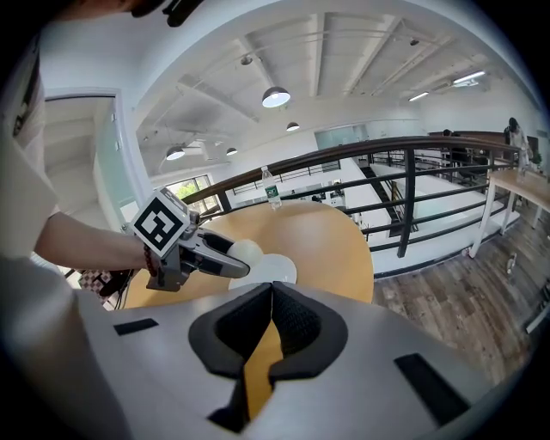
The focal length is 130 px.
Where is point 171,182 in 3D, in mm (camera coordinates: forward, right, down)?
(4354, -4203, -1289)

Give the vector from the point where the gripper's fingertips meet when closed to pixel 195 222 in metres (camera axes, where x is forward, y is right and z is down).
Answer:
(0.106, -0.137, -0.039)

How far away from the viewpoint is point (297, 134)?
5.420m

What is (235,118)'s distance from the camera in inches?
177.68

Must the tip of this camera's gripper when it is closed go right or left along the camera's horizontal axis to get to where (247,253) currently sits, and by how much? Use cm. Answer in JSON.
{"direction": "left", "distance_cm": 4.6}

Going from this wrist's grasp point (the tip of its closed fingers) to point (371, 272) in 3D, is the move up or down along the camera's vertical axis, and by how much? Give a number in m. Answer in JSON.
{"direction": "down", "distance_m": 0.058}

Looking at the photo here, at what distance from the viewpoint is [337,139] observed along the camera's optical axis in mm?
5402

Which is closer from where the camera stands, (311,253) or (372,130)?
(311,253)

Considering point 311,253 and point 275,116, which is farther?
point 275,116

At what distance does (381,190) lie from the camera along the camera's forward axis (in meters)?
4.189

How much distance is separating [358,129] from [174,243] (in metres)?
7.642

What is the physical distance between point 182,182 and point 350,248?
267.29 inches

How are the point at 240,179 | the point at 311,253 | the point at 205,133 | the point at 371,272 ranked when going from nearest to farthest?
the point at 371,272 → the point at 311,253 → the point at 240,179 → the point at 205,133

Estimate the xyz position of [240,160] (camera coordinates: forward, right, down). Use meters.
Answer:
(6.221, -1.790, -2.769)

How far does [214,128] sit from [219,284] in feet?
20.824

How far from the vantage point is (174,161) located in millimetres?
4155

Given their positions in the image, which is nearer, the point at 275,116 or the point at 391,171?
the point at 391,171

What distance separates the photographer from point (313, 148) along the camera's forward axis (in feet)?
18.217

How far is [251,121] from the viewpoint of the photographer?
5.156 m

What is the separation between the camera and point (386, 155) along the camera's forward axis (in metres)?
4.353

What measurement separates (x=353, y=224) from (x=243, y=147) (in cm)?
681.1

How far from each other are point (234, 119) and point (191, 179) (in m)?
3.356

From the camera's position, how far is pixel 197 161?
5115 millimetres

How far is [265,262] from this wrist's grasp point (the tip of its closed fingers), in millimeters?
214

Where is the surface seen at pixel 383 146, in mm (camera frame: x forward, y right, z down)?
(612, 675, -423)

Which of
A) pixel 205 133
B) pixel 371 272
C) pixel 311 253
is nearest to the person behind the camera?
pixel 371 272

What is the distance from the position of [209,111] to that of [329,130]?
17.076 feet
